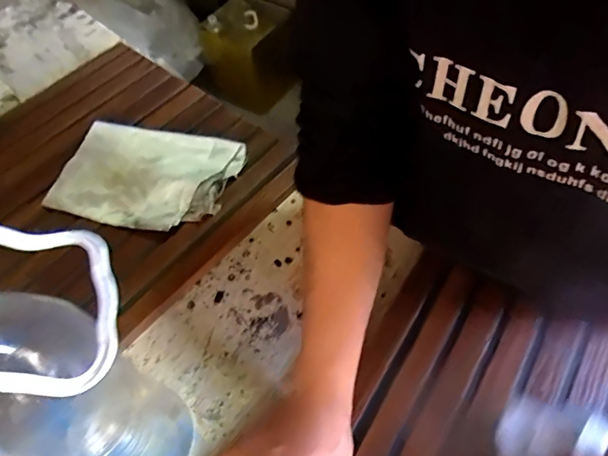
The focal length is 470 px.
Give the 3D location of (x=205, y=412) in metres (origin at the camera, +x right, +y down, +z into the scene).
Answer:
(-0.085, 0.160, 0.409)

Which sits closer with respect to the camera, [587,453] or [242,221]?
[587,453]

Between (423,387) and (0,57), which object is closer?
(423,387)

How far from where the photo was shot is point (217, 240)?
0.490 m

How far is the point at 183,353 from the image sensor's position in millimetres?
442

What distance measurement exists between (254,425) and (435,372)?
0.158 meters

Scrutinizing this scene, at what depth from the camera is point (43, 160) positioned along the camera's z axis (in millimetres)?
578

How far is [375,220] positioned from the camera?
0.359m

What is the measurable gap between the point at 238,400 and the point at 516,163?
0.299 m

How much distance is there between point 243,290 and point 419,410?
0.650 ft

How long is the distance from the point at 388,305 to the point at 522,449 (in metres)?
0.158

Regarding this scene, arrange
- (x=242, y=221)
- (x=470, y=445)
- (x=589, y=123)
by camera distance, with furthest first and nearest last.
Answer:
(x=242, y=221) > (x=470, y=445) > (x=589, y=123)

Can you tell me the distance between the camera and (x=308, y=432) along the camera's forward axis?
0.343 meters

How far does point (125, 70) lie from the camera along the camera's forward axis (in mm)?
660

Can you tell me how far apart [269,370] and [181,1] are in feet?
6.199

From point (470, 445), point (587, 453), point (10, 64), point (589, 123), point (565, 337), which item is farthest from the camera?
point (10, 64)

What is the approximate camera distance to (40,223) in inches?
20.48

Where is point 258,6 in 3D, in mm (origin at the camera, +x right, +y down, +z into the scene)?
(-173, -832, 1783)

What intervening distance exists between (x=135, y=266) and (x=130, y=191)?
9.7cm

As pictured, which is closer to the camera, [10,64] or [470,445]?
[470,445]

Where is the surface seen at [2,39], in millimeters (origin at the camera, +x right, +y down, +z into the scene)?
(-485, -302, 760)

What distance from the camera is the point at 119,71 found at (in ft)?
2.163

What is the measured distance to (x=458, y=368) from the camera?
1.328ft
